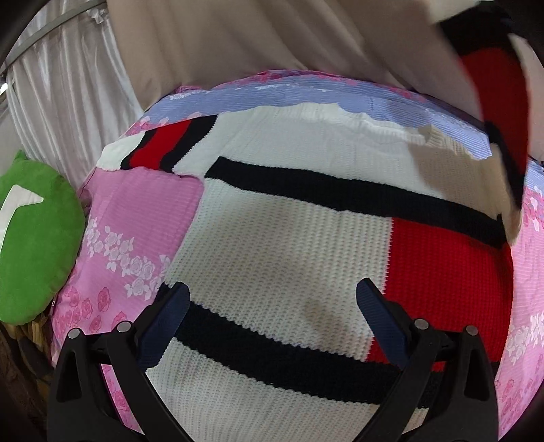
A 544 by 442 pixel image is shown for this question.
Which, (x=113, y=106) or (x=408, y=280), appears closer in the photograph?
(x=408, y=280)

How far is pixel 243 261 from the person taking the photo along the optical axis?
0.715 ft

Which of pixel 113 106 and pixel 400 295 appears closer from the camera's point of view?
pixel 400 295

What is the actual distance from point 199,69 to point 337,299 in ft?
2.173

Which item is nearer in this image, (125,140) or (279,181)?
(279,181)

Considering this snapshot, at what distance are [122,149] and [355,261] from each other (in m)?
0.540

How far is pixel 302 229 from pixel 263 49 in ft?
1.627

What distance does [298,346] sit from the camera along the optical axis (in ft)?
0.543

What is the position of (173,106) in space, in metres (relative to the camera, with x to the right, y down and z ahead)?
(-0.258, -0.301, 0.448)

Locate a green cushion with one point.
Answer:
(34, 238)

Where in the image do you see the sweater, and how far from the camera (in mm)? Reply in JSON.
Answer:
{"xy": [285, 245], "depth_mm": 221}

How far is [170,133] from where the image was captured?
0.370m

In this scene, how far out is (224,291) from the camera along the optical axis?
0.668ft

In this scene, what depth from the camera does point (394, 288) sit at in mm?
173

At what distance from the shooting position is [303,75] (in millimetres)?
451

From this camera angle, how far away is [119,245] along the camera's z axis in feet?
0.835

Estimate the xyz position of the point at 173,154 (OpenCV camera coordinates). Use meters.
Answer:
(-0.173, -0.118, 0.328)

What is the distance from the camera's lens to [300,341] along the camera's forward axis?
16.9cm

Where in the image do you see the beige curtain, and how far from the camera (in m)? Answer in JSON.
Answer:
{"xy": [272, 44], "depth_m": 0.397}

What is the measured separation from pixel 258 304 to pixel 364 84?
53.2cm
